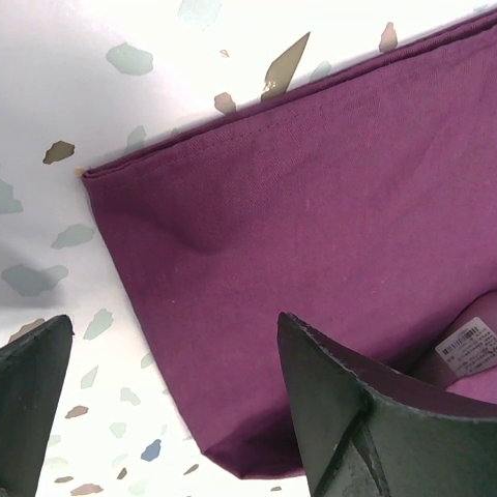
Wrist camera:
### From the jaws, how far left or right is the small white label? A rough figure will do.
Close to 21 cm right.

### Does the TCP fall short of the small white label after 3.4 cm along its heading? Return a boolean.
True

